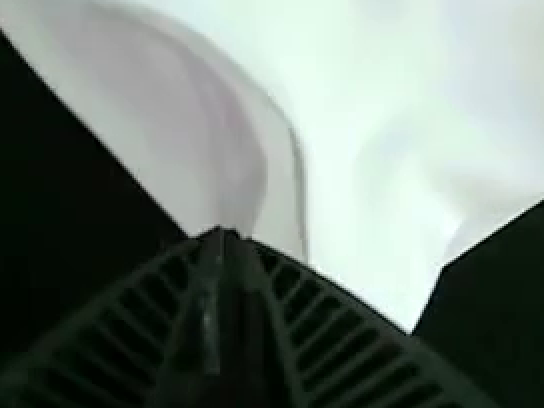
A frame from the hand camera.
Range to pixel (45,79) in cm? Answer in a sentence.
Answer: I'd estimate 18.3 cm.
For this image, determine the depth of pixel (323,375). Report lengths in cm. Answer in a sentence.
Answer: Pixel (323,375) sits about 10.2 cm away.
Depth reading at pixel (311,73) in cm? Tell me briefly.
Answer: About 17.1 cm from the camera.
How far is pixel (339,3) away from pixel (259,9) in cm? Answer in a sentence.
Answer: They're about 1.6 cm apart.
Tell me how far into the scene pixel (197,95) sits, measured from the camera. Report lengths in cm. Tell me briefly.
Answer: About 17.4 cm.
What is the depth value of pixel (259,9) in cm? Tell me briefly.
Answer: 16.7 cm, roughly.
